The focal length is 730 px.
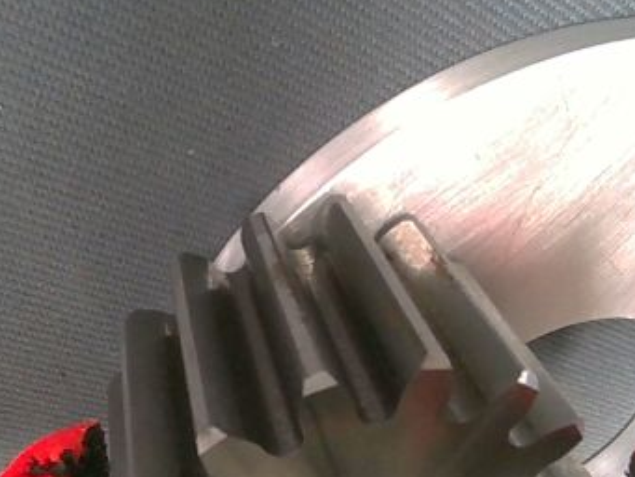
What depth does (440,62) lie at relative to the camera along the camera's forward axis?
0.089 meters

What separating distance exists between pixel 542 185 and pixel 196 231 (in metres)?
0.044

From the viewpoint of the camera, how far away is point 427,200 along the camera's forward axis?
0.294ft

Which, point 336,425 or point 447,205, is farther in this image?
point 447,205

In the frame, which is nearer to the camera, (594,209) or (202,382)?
(202,382)

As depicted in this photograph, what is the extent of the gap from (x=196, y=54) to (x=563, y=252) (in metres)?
0.055

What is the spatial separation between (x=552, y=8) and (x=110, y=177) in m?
0.056

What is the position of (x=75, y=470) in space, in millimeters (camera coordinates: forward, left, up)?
(87, 30, -29)

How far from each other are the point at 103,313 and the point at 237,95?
0.034 meters

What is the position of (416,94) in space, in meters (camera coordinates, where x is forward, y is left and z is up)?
(0.088, -0.012, 0.017)

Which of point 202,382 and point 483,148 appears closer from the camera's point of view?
point 202,382

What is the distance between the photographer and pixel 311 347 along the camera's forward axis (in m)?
0.062

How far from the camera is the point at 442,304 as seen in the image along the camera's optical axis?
0.250ft

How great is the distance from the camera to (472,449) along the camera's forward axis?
66 millimetres

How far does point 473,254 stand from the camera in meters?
0.096

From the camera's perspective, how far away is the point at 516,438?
0.068m

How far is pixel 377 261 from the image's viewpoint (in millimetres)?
73

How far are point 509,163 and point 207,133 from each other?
36 millimetres

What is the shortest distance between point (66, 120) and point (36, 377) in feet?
0.123

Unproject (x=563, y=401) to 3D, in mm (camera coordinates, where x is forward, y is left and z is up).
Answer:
(70, -24, -16)

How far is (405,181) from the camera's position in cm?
8.7
